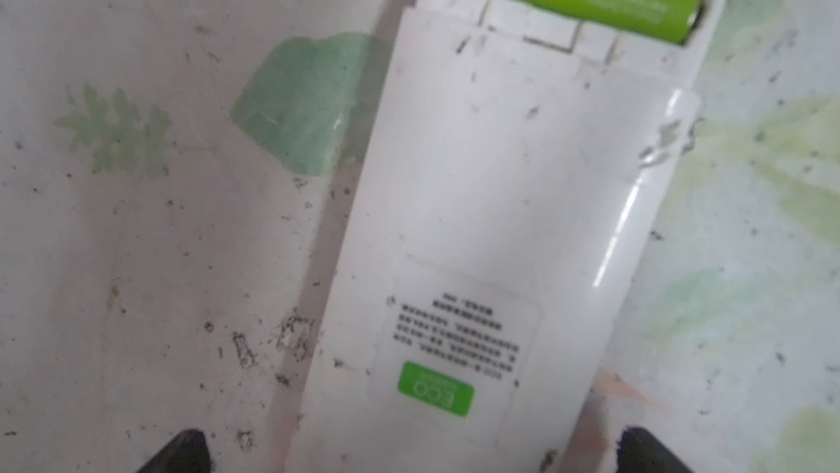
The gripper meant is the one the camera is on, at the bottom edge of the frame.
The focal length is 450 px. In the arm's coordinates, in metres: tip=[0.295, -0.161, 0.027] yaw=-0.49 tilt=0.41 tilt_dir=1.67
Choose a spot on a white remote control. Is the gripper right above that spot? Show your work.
White remote control: pixel (484, 246)
Where the gripper would land: (412, 460)
Gap right in the image ≈ 0.015 m
Gap up in the image ≈ 0.043 m
Image right, in the arm's axes = (cos(yaw), sin(yaw)) = (cos(-0.49), sin(-0.49)) = (0.882, -0.471)
Image up, in the arm's axes = (-sin(yaw), cos(yaw)) = (0.471, 0.882)
Move = gap right · image right + gap up · image up = 0.015 · (0.882, -0.471) + 0.043 · (0.471, 0.882) = (0.033, 0.031) m
New position = tip + move = (0.295, -0.161) + (0.033, 0.031) = (0.328, -0.130) m
Distance to move = √(0.033² + 0.031²) = 0.045 m
Lined up (within 0.02 m)? 0.045 ≥ 0.02, so no
